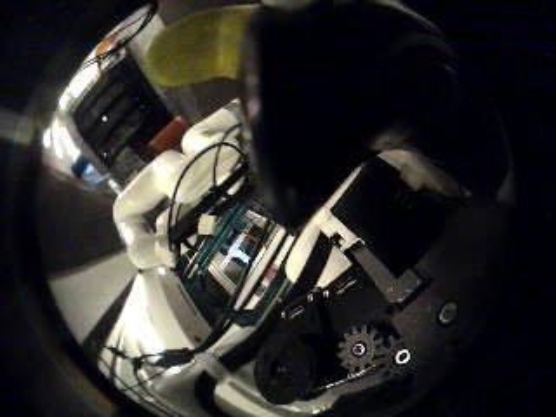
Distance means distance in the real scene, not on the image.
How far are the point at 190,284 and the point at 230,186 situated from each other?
56.8cm

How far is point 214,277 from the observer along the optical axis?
405.6 centimetres

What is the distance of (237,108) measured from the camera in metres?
0.32

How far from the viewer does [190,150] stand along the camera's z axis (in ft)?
0.93

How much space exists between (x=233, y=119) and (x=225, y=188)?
0.22 meters

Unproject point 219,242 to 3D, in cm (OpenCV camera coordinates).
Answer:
(-27.0, 17.9, 59.8)

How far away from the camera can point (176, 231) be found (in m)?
0.23

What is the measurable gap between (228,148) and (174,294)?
5541mm

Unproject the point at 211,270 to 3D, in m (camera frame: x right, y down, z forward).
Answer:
(-2.298, 2.312, 4.137)

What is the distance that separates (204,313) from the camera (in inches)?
135.85

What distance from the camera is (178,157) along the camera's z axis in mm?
227

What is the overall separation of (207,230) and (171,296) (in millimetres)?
5336

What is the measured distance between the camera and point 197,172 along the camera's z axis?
0.24 metres

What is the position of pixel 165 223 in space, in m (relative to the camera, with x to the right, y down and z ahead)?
(-0.299, 0.049, 0.294)

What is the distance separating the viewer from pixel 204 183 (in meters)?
0.27

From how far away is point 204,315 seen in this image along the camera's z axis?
11.231ft
